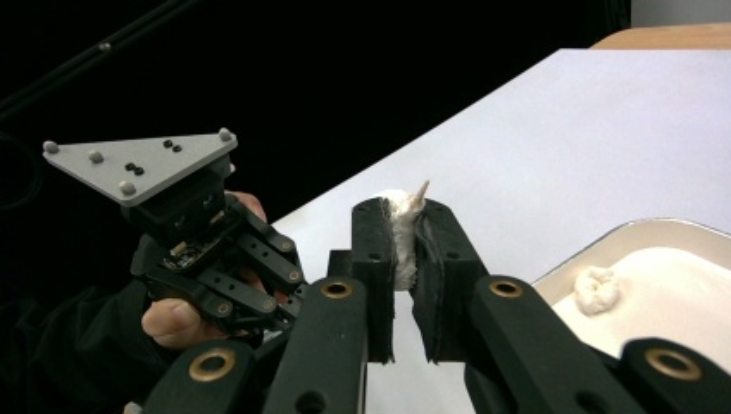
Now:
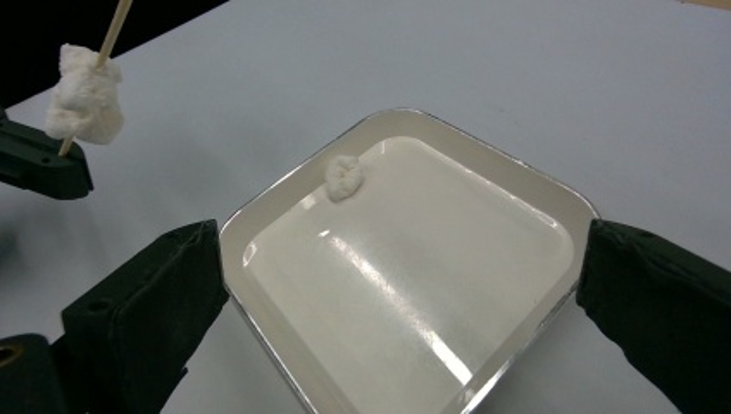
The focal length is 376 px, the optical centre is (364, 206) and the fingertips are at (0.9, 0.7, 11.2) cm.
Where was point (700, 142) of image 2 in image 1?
out of view
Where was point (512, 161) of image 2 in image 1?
out of view
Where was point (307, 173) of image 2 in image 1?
[554, 284]
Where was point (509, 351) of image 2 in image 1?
out of view
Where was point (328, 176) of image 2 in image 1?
[579, 288]
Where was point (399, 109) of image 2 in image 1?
[658, 219]
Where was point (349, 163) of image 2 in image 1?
[603, 275]
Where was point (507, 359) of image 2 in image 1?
out of view
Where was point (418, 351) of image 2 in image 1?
out of view
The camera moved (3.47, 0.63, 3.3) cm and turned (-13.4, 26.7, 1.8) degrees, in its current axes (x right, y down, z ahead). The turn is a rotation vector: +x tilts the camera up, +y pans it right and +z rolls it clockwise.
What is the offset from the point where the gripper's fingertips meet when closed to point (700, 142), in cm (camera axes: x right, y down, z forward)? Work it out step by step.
In image 1: out of view, so can't triangulate
Depth ≈ 19.9 cm
Right of the camera ≈ 18.0 cm
Down from the camera ≈ -3.4 cm
From the fingertips = (right, down, depth) − fingertips = (18.0, -3.4, 19.9) − (0.9, 0.7, 11.2) = (17.1, -4.1, 8.7) cm
Between the fingers? no
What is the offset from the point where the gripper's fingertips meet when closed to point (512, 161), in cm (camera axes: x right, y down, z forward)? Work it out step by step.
In image 1: out of view, so can't triangulate
Depth ≈ 19.2 cm
Right of the camera = (x − centre x) × depth / focal length = (512 − 364) × 19.2 / 376 = 7.6 cm
Down from the camera = (y − centre y) × depth / focal length = (161 − 206) × 19.2 / 376 = -2.3 cm
From the fingertips = (right, down, depth) − fingertips = (7.6, -2.3, 19.2) − (0.9, 0.7, 11.2) = (6.7, -3.0, 8.0) cm
Between the fingers? no
